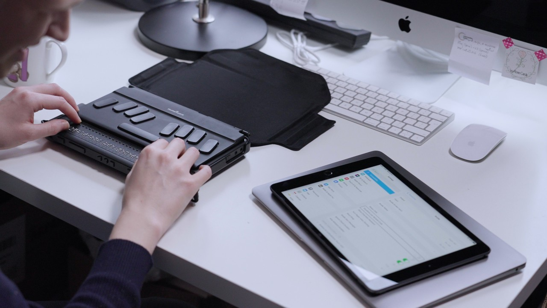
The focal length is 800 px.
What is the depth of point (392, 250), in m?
0.96
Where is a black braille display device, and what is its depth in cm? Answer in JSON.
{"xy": [148, 125], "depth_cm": 110.0}
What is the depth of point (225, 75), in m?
1.28
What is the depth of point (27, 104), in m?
1.09
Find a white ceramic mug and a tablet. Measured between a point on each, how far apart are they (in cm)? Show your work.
White ceramic mug: at (36, 64), depth ≈ 119.2 cm
Tablet: at (378, 224), depth ≈ 99.6 cm
Difference across the image ≈ 53.1 cm
Depth difference = 119.2 − 99.6 = 19.6 cm
Distance = √(difference across the image² + depth difference²) = √(53.1² + 19.6²) = 56.6 cm
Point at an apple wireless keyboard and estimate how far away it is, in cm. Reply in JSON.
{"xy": [382, 108], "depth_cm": 123.5}
